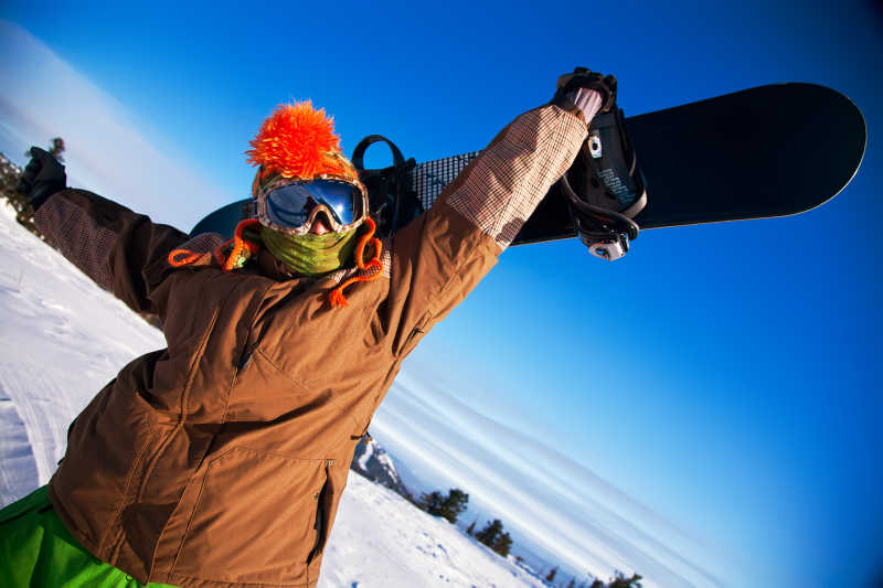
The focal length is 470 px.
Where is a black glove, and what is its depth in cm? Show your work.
Location: (41, 178)
Endpoints: (34, 210), (49, 152)
Size in the image = sqrt((49 - 34)**2 + (210 - 152)**2) = 60 px
Physical size ~ 12.1 cm
Distance from the camera = focal length * physical size / size in the image = 470 * 12.1 / 60 = 94.8 cm
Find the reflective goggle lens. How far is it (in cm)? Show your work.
Location: (311, 198)
Endpoints: (267, 205), (361, 200)
Size in the image = sqrt((361 - 267)**2 + (205 - 200)**2) = 94 px
Physical size ~ 15.2 cm
Distance from the camera = focal length * physical size / size in the image = 470 * 15.2 / 94 = 76.0 cm
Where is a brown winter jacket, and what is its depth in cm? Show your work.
Location: (266, 375)
Endpoints: (76, 534), (571, 115)
Size in the image = sqrt((571 - 76)**2 + (534 - 115)**2) = 649 px
Physical size ~ 96.0 cm
Distance from the camera = focal length * physical size / size in the image = 470 * 96.0 / 649 = 69.5 cm
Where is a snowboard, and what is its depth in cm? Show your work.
Location: (693, 160)
Endpoints: (191, 232), (864, 138)
Size in the image = sqrt((864 - 191)**2 + (232 - 138)**2) = 680 px
Physical size ~ 143.2 cm
Distance from the camera = focal length * physical size / size in the image = 470 * 143.2 / 680 = 99.0 cm
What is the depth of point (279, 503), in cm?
69.5
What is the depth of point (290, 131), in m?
0.772
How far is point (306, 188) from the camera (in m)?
0.763
